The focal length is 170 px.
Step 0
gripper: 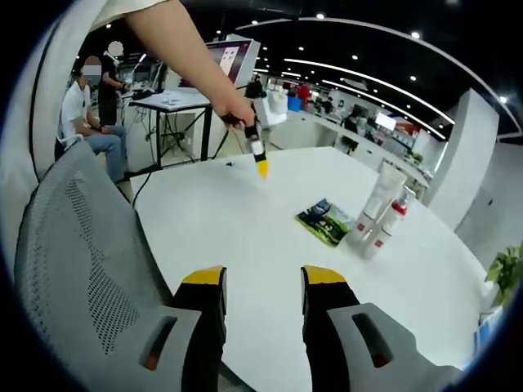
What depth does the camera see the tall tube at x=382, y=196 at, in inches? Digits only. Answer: 11.1
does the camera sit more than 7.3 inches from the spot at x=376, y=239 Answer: Yes
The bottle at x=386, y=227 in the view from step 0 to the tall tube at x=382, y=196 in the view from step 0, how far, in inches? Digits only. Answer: 2.4
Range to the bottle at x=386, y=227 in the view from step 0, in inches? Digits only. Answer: 10.6
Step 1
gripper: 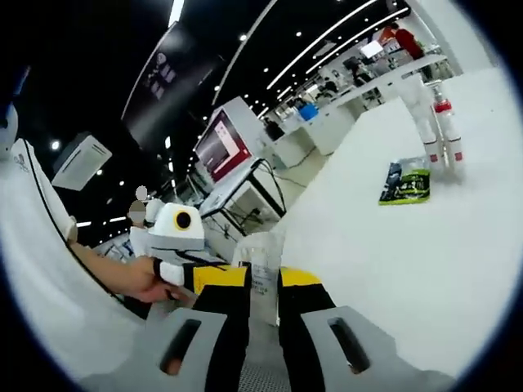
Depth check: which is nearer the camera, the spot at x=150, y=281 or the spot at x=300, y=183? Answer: spot at x=150, y=281
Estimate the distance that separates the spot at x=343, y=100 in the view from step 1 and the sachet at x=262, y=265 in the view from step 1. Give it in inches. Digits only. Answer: 117.5
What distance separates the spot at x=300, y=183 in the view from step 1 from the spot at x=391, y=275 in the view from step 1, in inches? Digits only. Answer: 107.0
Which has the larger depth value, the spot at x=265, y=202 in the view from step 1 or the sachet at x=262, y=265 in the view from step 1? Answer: spot at x=265, y=202 in the view from step 1
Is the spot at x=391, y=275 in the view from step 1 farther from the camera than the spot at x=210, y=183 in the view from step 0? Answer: No
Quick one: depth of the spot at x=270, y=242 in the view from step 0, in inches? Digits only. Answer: 12.4
